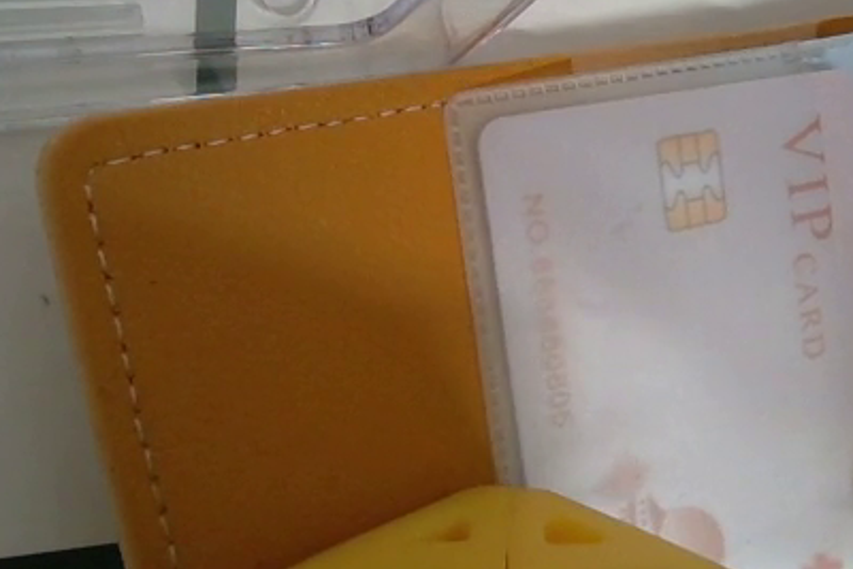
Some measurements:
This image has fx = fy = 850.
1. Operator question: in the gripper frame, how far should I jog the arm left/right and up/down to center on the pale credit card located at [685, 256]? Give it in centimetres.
2.1 cm right, then 2.5 cm up
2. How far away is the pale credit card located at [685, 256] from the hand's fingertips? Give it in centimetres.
About 3.7 cm
